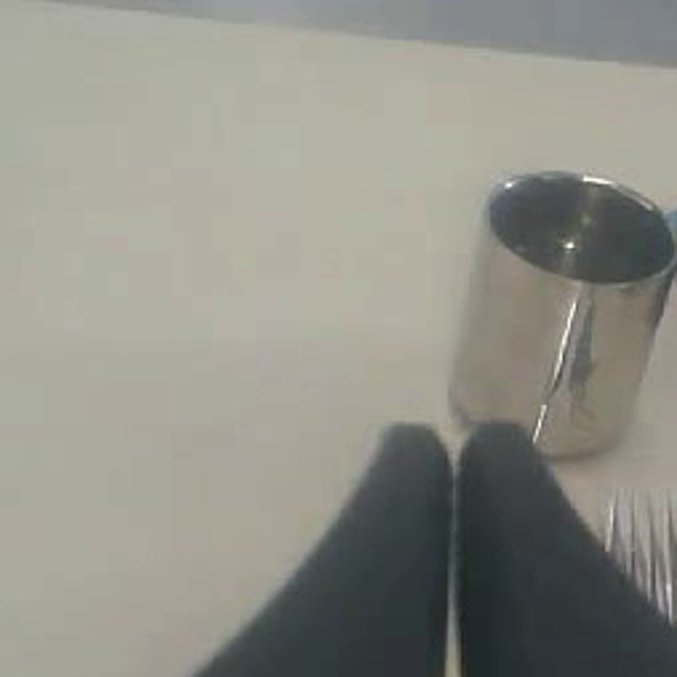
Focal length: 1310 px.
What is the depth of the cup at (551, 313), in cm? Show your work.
True size ≈ 6.5 cm
Edge pixels: (468, 295), (655, 336)
Size in the image = √((655 - 468)² + (336 - 295)²) = 191 px
Distance = focal length × true size / size in the image = 1310 × 6.5 / 191 = 44.6 cm
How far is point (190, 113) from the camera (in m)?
0.637
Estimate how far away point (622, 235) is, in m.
0.468
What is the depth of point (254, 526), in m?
0.419
